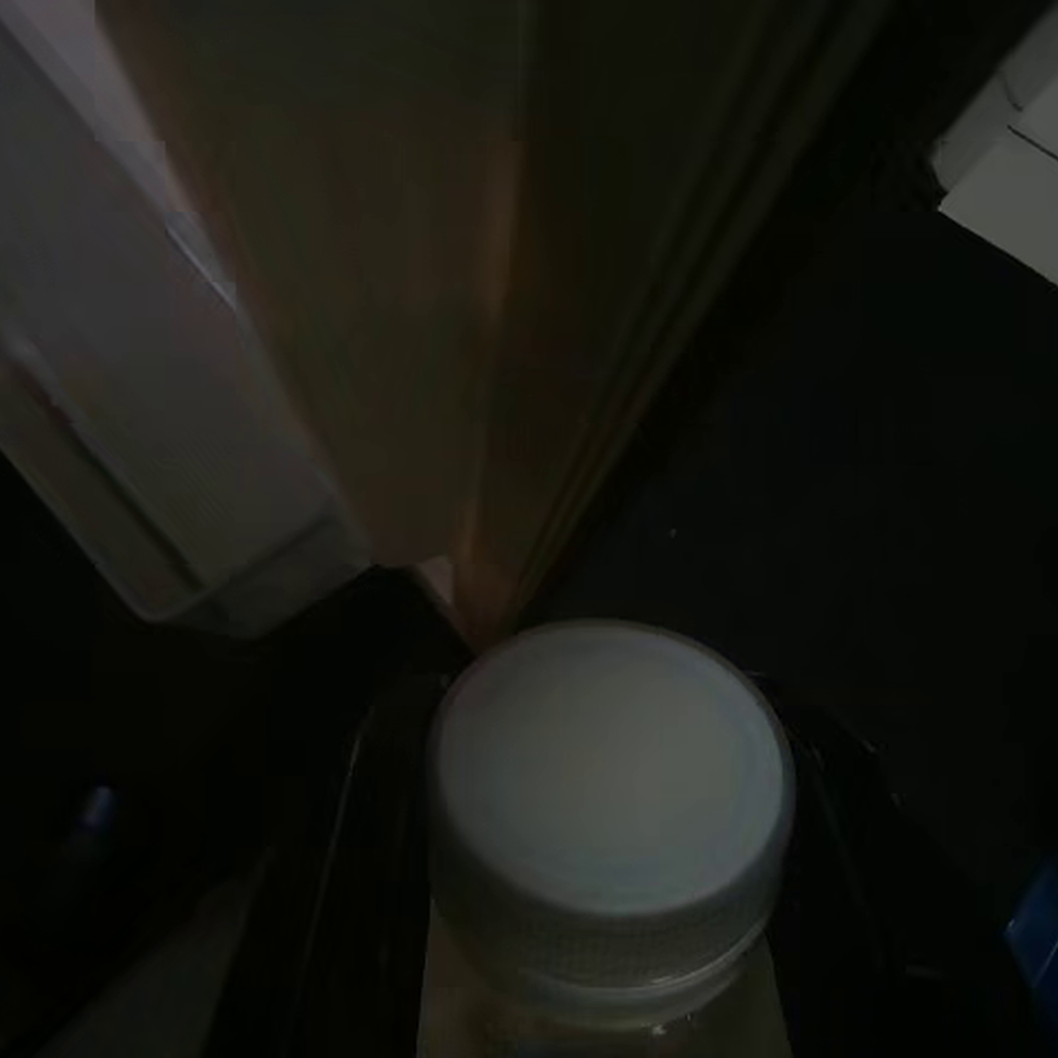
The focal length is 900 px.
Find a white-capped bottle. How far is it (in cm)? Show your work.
Pixel: (611, 799)
Opposite edges: (433, 825), (792, 825)
Size in the image = 792 - 433 = 359 px
Actual size ≈ 3.1 cm
Distance = focal length × actual size / size in the image = 900 × 3.1 / 359 = 7.8 cm
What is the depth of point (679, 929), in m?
0.070
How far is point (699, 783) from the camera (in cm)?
7.8
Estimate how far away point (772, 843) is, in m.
0.075
